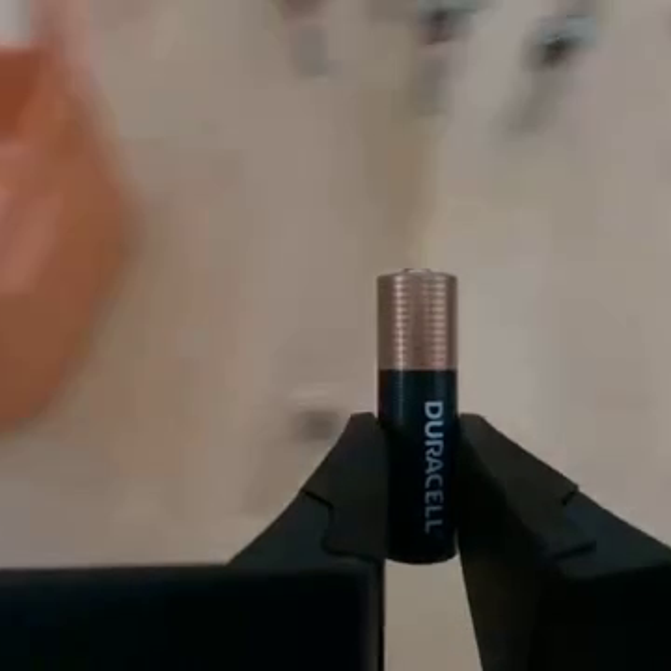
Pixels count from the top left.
Input: For a 2.3 centimeters opening, is the copper-topped black battery narrow enough? Reply YES or NO.
Output: YES
Input: Give the depth of the copper-topped black battery relative to the camera.
Output: 9.1 centimeters
